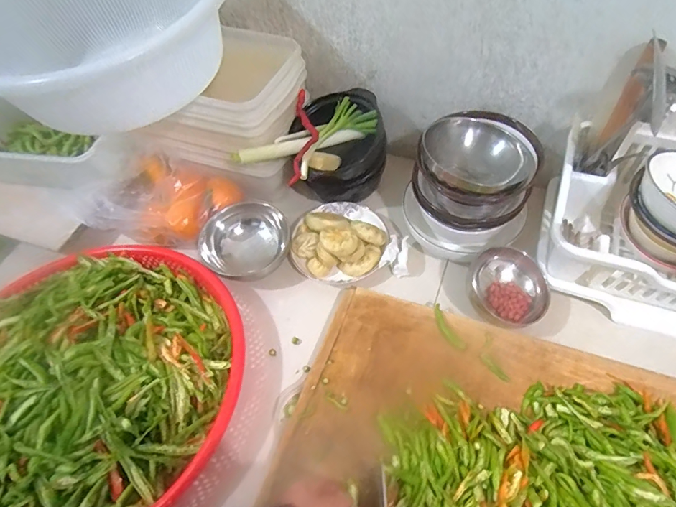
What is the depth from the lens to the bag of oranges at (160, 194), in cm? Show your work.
Edges: (78, 210), (242, 192)
Real size across the view ≈ 31.5 cm
Size in pixels = √((242 - 78)² + (210 - 192)²) = 165 px
Focal length ≈ 420 px
Distance = focal length · real size / size in pixels = 420 · 31.5 / 165 = 80.2 cm
